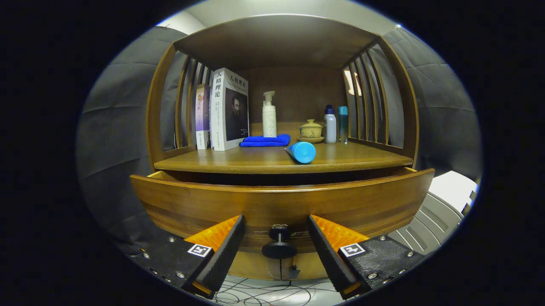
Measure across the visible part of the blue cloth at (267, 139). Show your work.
True span ≈ 13.7 cm
Edges: (242, 141), (290, 139)
Span in pixels = √((290 − 242)² + (141 − 139)²) = 48 px
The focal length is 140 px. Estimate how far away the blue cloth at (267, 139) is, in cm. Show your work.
Depth = focal length × true span ÷ span in pixels = 140 × 13.7 ÷ 48 = 40.0 cm
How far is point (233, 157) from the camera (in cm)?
25.6
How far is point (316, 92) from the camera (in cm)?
48.2
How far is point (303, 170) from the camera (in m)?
0.19
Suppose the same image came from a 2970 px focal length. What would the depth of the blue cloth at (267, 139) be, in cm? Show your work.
Depth = focal length × true span ÷ span in pixels = 2970 × 13.7 ÷ 48 = 847.7 cm
